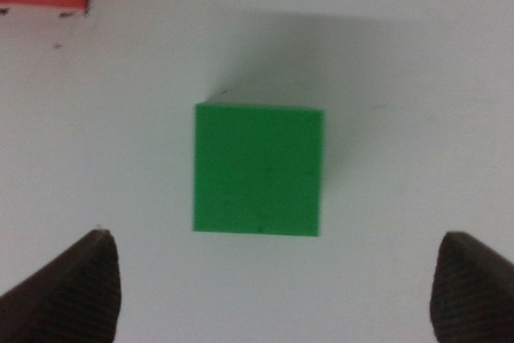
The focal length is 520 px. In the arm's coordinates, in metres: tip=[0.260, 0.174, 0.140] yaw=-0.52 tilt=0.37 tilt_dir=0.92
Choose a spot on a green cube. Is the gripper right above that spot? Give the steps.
Green cube: at (259, 169)
Where the gripper would land: (251, 228)
Offset right in the picture ≈ 0.002 m
Offset up in the picture ≈ 0.022 m
Picture right, in the arm's axes = (cos(yaw), sin(yaw)) = (cos(-0.52), sin(-0.52)) = (0.868, -0.497)
Picture up, in the arm's axes = (-sin(yaw), cos(yaw)) = (0.497, 0.868)
Move = offset right × picture right + offset up × picture up = 0.002 × (0.868, -0.497) + 0.022 × (0.497, 0.868) = (0.013, 0.018) m
New position = tip + move = (0.260, 0.174) + (0.013, 0.018) = (0.273, 0.192) m
Length of the move = √(0.013² + 0.018²) = 0.022 m
Lined up (within 0.02 m)? 0.022 ≥ 0.02, so no
